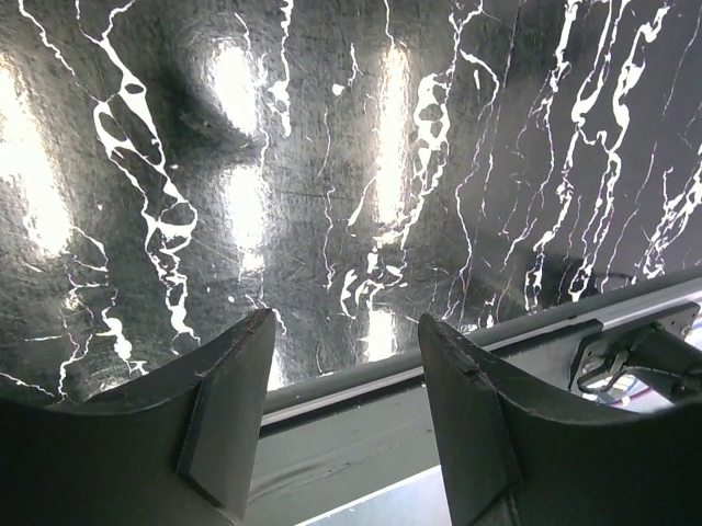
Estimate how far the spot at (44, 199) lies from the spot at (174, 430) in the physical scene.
Close to 177 mm.
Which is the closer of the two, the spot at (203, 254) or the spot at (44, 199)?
It looks like the spot at (44, 199) is nearer.
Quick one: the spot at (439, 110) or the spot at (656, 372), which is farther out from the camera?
I'd go with the spot at (656, 372).
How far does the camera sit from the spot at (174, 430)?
About 67 mm from the camera.
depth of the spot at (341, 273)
Roughly 280 mm from the viewpoint.
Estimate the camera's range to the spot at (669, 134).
That's 358 mm.
